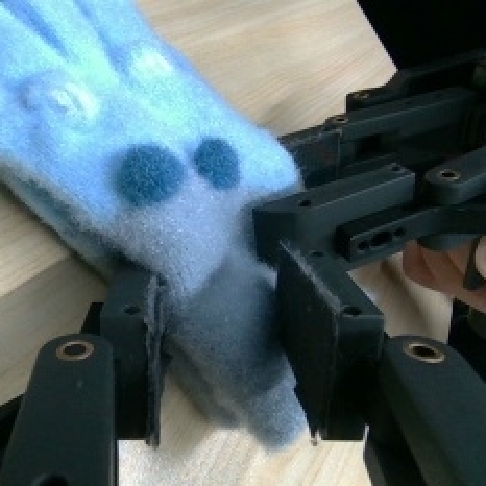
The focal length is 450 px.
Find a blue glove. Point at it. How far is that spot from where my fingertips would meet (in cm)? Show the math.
Where the fingertips would meet: at (222, 276), depth ≈ 11.2 cm
Blue glove: at (44, 84), depth ≈ 9.3 cm
Ahead = object depth − fingertip depth = 9.3 − 11.2 = -1.9 cm
Right of the fingertips ≈ -3.9 cm
Down from the fingertips ≈ -4.1 cm
Total distance = √(ahead² + right² + down²) = √((-1.9)² + (-3.9)² + (-4.1)²) = 6.0 cm
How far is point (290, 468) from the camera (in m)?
0.125
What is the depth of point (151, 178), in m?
0.097
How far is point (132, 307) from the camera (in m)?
0.077
